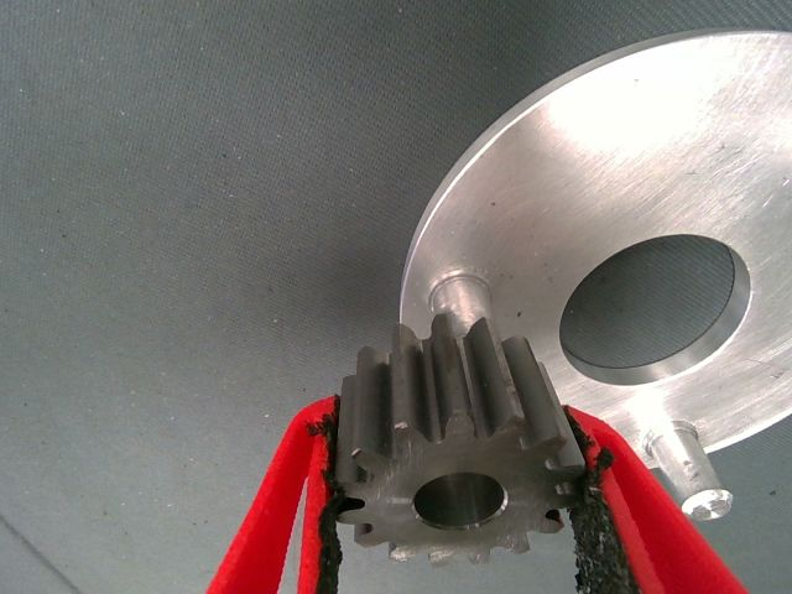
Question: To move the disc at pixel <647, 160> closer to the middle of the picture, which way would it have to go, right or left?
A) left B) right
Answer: A

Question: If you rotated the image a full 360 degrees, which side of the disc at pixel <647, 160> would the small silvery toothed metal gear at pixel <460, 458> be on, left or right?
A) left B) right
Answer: A

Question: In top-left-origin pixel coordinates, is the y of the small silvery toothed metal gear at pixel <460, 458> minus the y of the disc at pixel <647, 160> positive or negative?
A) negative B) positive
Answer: B

